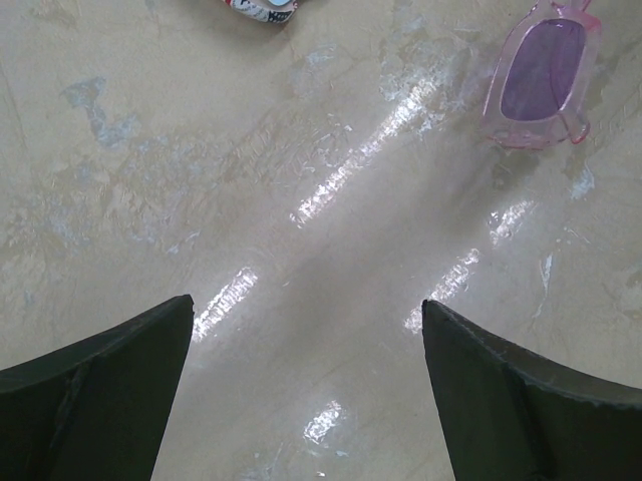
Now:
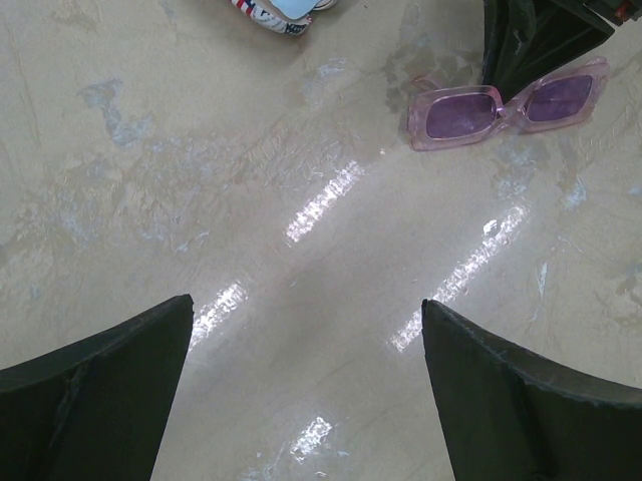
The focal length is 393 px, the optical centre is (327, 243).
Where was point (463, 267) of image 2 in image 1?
[463, 261]
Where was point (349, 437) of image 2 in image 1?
[347, 437]
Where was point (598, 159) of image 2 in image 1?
[608, 143]
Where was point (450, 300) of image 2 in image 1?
[450, 296]
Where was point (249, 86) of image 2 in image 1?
[235, 79]
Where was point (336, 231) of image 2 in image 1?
[329, 228]
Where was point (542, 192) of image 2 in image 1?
[546, 181]
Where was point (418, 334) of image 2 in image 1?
[417, 332]
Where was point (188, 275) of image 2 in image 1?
[179, 277]
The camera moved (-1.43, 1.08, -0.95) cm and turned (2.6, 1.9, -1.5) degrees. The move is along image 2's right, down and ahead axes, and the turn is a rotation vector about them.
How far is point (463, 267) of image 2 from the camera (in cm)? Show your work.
In image 1: (463, 261)
Lens distortion: small
With the camera's turn undone = (463, 261) rotated by (-2.6, -1.9, 1.5) degrees = (448, 282)
Parallax in x = 448 − 463 = -15 px
Pixels from centre = 448 − 327 = 121 px
Depth = (focal length × move right − pixels from centre × move ahead) / parallax = (393 × (-1.43) − 121 × (-0.95)) / (-15) = (-561.99 − (-114.95)) / (-15) = -447.04 / (-15) = 29.8 cm
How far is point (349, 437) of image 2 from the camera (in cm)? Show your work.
In image 1: (347, 437)
Lens distortion: small
With the camera's turn undone = (347, 437) rotated by (-2.6, -1.9, 1.5) degrees = (329, 460)
Parallax in y = 460 − 437 = 23 px
Pixels from centre = 460 − 243 = 217 px
Depth = (focal length × move down − pixels from centre × move ahead) / parallax = (393 × 1.08 − 217 × (-0.95)) / 23 = (424.44 − (-206.15)) / 23 = 630.59 / 23 = 27.4 cm
